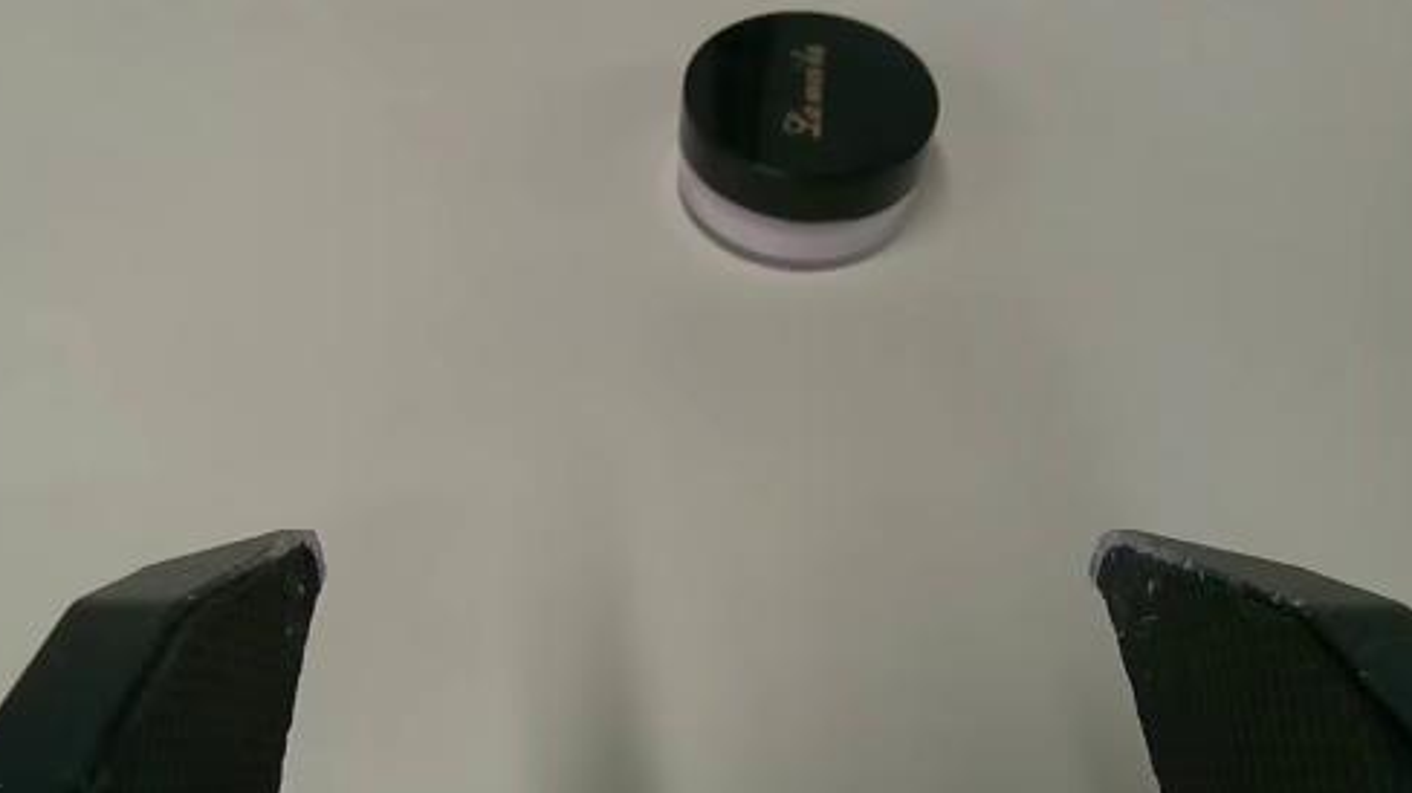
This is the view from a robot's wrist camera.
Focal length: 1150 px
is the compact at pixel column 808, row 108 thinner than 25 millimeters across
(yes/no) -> no
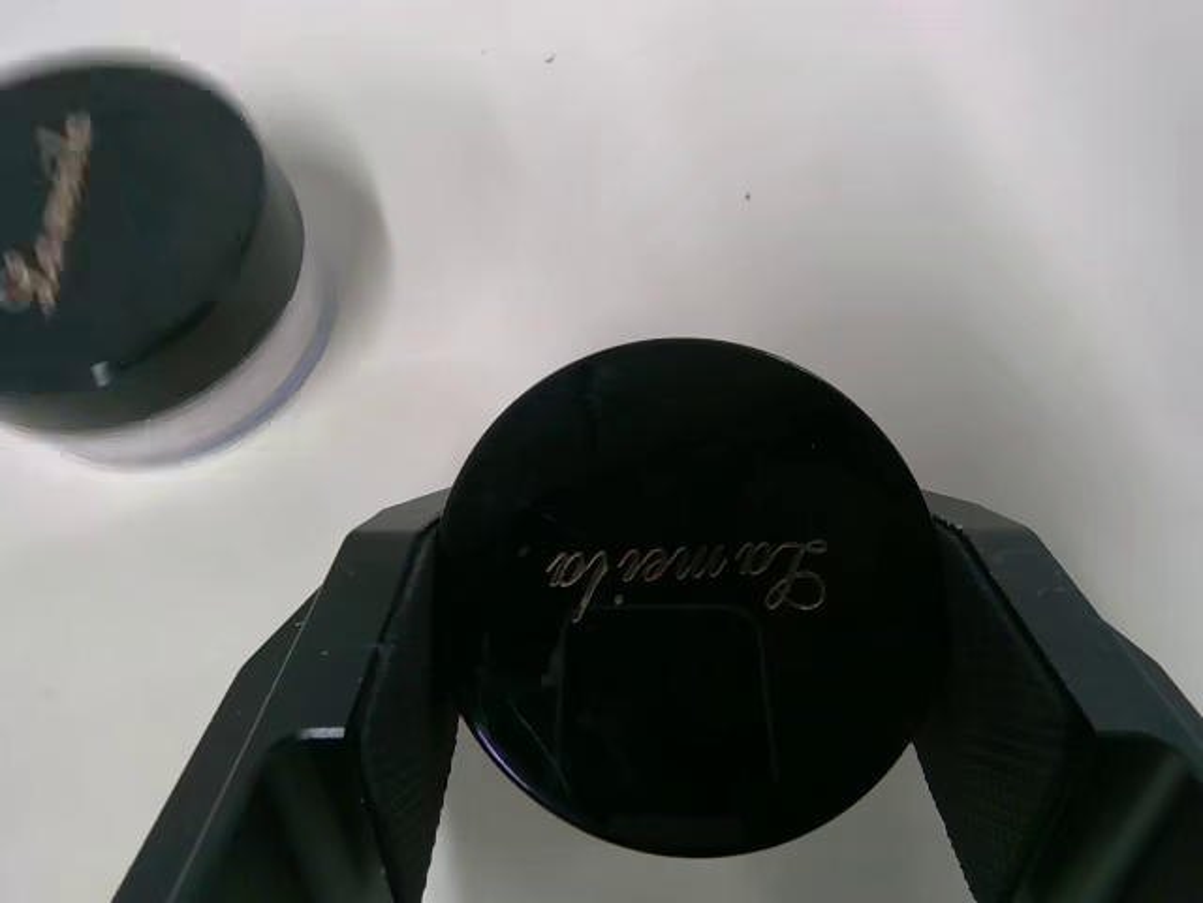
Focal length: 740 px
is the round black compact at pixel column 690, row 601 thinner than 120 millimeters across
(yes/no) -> yes
